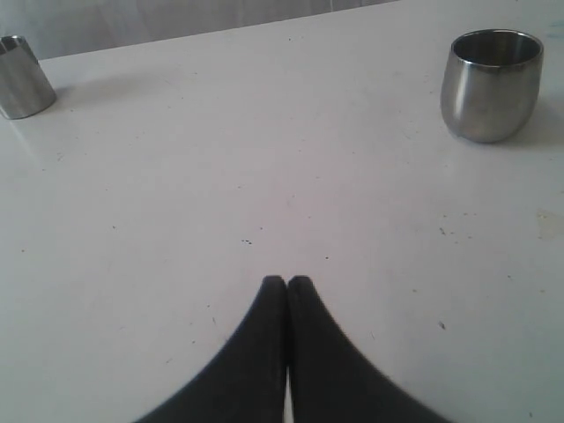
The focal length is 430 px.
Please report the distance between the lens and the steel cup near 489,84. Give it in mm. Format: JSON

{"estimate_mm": 334}

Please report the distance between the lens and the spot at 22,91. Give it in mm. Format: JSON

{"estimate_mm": 527}

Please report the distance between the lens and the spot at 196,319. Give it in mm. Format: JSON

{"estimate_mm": 272}

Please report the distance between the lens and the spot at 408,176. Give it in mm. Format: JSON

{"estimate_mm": 354}

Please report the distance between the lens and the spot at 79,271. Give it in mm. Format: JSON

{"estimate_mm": 319}

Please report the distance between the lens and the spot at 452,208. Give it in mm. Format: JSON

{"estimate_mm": 319}

